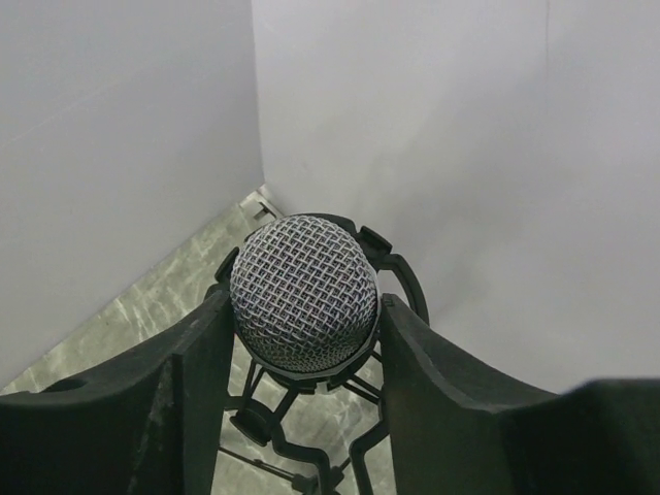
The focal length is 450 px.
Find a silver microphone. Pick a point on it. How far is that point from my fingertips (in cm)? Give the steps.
Where the fingertips would meet: at (306, 301), depth ~ 14.9 cm
Silver microphone: at (304, 291), depth ~ 12.8 cm
Forward = object depth - fingertip depth = 12.8 - 14.9 = -2.1 cm
Right of the fingertips ~ 0.0 cm
Down from the fingertips ~ -0.6 cm
Straight-line distance = sqrt(forward**2 + right**2 + down**2) = sqrt((-2.1)**2 + 0.0**2 + (-0.6)**2) = 2.2 cm
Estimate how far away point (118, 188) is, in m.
0.351
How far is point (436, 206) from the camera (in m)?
0.316
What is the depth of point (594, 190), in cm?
21.5
